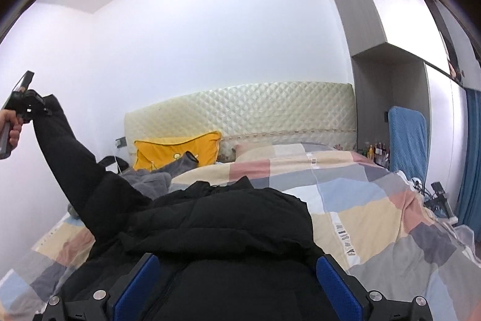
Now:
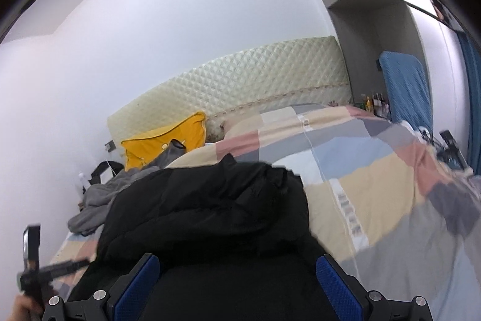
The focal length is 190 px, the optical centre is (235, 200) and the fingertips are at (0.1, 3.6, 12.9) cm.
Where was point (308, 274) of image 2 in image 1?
[309, 276]
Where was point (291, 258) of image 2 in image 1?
[294, 262]
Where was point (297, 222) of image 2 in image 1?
[303, 234]
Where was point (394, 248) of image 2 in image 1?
[381, 267]
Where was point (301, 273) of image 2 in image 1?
[303, 274]
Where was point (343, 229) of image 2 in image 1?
[340, 250]
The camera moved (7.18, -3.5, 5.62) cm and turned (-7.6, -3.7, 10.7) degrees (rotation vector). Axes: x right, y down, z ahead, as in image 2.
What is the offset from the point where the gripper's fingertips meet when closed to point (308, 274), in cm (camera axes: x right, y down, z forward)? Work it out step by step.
In image 1: (309, 276)
Lens distortion: significant, but it mostly cancels in the depth
Corrected for the turn = (309, 276) rotated by (7.6, 3.7, -10.7) degrees = (331, 234)
Parallax in y = 234 - 274 = -40 px
Pixels from centre = 234 - 200 = 34 px
Depth = (focal length × move down - pixels from centre × move ahead) / parallax = (190 × (-3.5) - 34 × 5.62) / (-40) = (-665 - 191.08) / (-40) = -856.08 / (-40) = 21.4 cm
Right of the camera ≈ 9.1 cm
Down from the camera ≈ 9.4 cm
Offset = (right, down, depth) - fingertips = (9.1, 9.4, 21.4) - (0.1, 3.6, 12.9) = (9.0, 5.8, 8.5) cm
Would closing now pinch that exact spot? no
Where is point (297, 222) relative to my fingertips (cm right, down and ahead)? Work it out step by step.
In image 1: (303, 234)
Lens distortion: too large to triangulate
Estimated depth ≈ 26.6 cm
Right of the camera ≈ 9.0 cm
Down from the camera ≈ 3.3 cm
Offset = (right, down, depth) - fingertips = (9.0, 3.3, 26.6) - (0.1, 3.6, 12.9) = (8.9, -0.3, 13.7) cm
Would closing now pinch that exact spot? no
